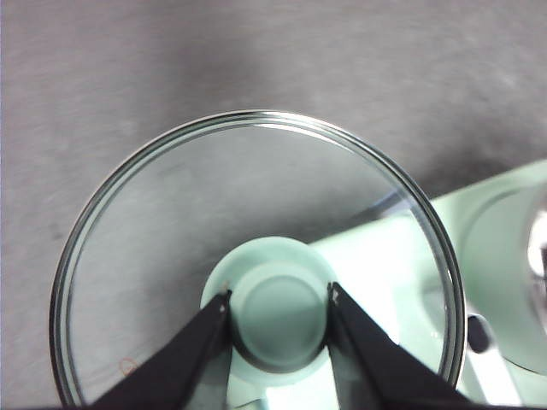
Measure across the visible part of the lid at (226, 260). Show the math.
True size ~ 14.6 cm
Opposite edges: (61, 260), (454, 260)
Apparent size = 454 - 61 = 393 px
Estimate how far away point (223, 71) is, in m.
0.41
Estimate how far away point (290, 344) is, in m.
0.11
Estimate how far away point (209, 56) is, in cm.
40.9
